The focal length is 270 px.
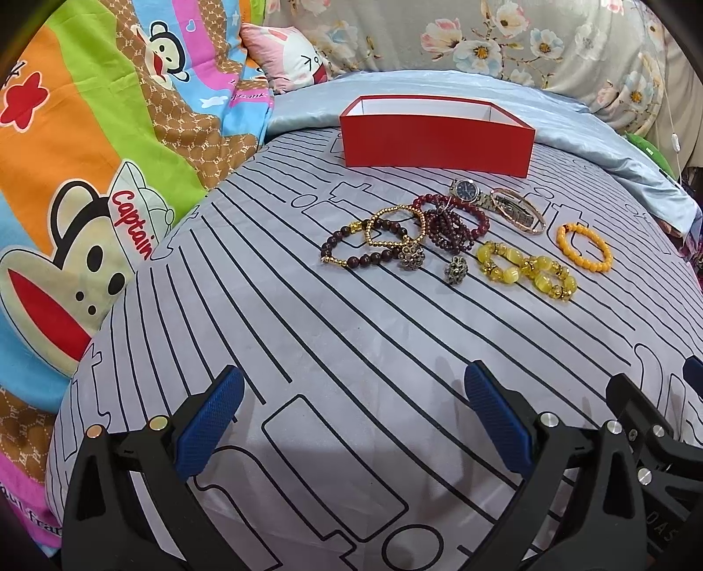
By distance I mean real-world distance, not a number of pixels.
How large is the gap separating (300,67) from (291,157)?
0.750 meters

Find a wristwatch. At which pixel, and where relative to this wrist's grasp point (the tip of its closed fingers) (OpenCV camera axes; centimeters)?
(468,190), offset (11.1, -12.4, 9.7)

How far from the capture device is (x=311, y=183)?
0.283 metres

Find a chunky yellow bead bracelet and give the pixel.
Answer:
(527, 270)

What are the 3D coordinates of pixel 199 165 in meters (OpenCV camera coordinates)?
(-0.258, -0.203, 0.374)

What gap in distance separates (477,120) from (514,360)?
0.248 meters

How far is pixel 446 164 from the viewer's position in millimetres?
281

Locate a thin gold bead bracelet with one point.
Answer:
(395,226)

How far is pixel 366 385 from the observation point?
0.129 metres

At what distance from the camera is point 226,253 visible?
21.4cm

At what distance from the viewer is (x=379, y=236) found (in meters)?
0.210

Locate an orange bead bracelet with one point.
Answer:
[584, 247]

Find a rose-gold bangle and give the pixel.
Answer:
(518, 210)

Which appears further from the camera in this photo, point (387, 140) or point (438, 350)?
point (387, 140)

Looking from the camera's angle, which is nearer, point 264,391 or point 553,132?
point 264,391

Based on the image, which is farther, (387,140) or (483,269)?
(387,140)

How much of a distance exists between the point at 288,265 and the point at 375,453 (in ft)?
0.460

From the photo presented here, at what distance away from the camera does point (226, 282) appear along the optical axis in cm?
19.0

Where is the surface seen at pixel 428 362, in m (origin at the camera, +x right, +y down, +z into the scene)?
(0.040, 0.040, 0.134)

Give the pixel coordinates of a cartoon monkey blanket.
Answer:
(87, 176)

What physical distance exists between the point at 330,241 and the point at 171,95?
447 mm

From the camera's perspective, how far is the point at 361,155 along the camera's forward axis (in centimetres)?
29.2

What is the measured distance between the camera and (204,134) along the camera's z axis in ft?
1.231
